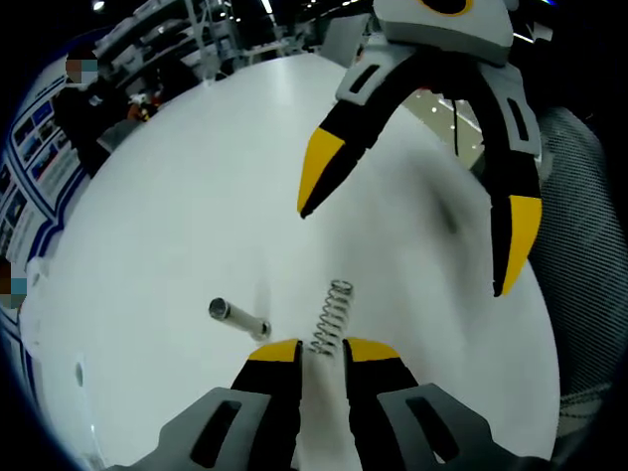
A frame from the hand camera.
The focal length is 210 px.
viewer distance to the loose spring located at [330, 317] ... 0.135 m
greater camera distance (the surface at [414, 209], the surface at [207, 345]) ... the surface at [414, 209]
the surface at [434, 150] distance from viewpoint ... 0.226 m
the surface at [395, 172] depth value ... 0.208 m
distance from camera to the surface at [262, 195] ... 0.214 m
